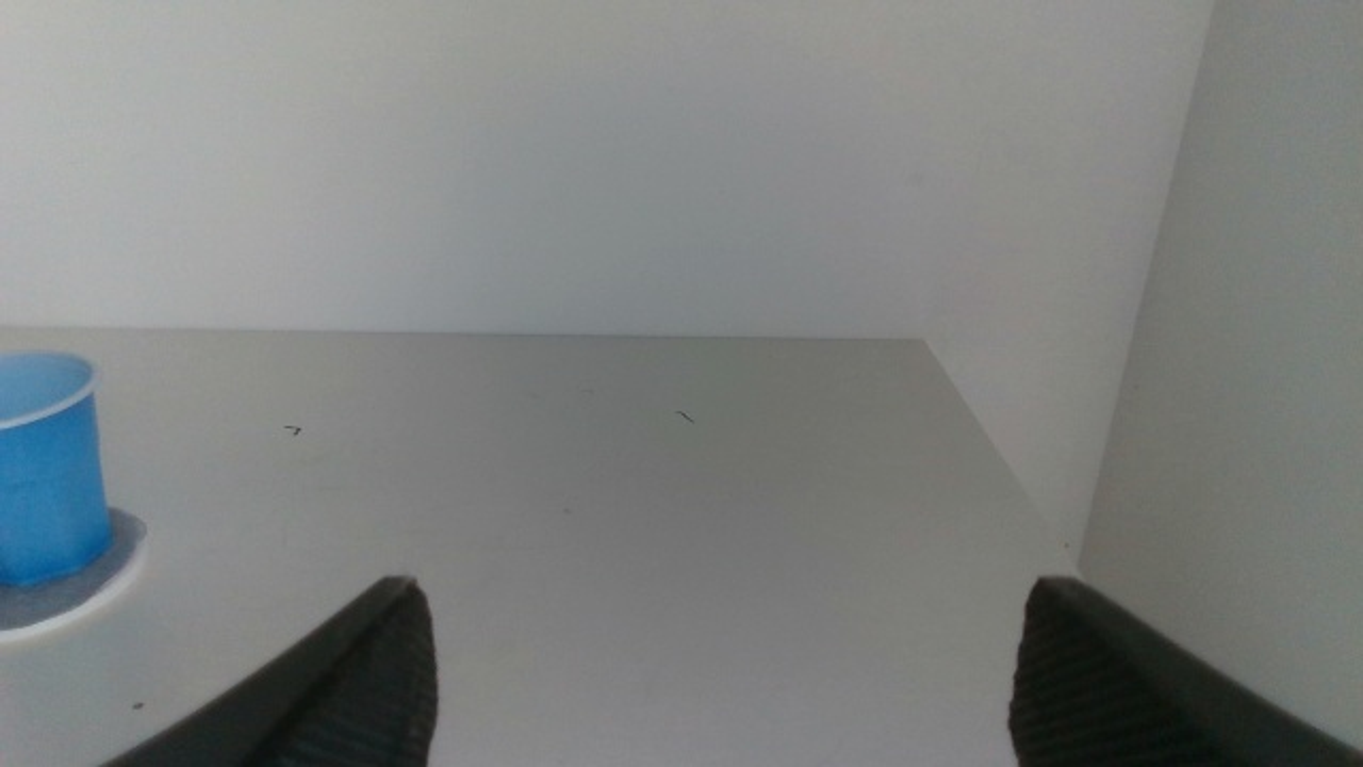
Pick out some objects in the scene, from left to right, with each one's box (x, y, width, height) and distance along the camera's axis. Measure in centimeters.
- blue plastic cup: [0, 352, 113, 234], 38.8 cm
- white saucer: [0, 509, 147, 134], 37.3 cm

